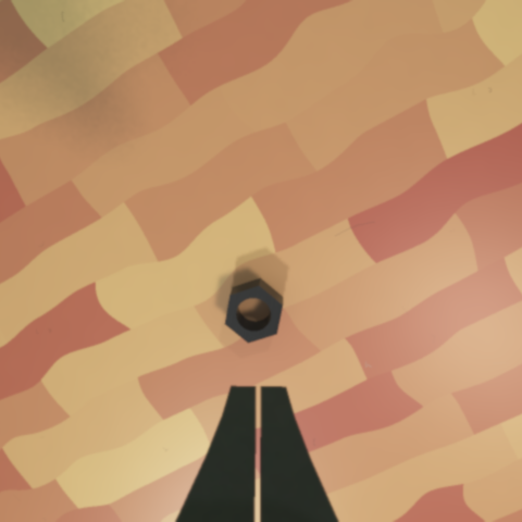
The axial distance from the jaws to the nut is 0.143 metres.
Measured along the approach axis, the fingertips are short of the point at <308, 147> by 0.150 metres.
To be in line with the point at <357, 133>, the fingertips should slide 0.044 metres to the right.
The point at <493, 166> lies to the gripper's right.
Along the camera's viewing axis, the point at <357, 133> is 0.237 metres out.
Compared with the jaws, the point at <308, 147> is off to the right.
